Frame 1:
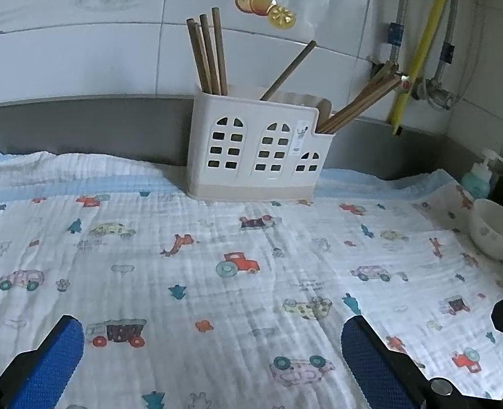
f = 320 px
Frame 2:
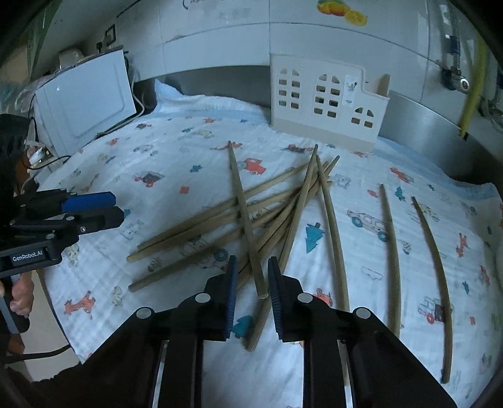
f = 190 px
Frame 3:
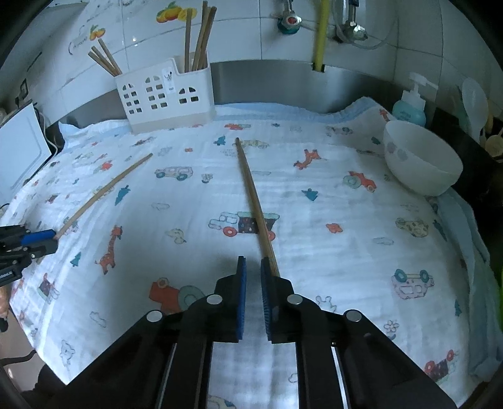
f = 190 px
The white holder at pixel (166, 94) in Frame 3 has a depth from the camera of 27.9 cm.
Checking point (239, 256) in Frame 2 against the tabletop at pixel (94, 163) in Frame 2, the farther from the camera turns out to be the tabletop at pixel (94, 163) in Frame 2.
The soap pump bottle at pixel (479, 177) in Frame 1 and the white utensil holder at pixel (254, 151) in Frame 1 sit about 46.8 cm from each other.
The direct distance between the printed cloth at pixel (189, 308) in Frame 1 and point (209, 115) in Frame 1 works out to 21.5 cm.
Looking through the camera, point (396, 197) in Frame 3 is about 17.8 cm away.
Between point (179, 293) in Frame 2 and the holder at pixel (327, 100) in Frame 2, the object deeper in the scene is the holder at pixel (327, 100) in Frame 2.
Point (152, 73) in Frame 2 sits 44.0 cm from the camera.
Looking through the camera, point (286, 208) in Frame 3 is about 17.2 cm away.
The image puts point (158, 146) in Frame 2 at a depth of 30.4 cm.
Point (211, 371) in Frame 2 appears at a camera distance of 9.4 cm.
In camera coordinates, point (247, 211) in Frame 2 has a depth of 18.0 cm.
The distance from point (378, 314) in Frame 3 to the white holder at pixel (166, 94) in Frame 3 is 41.6 cm.
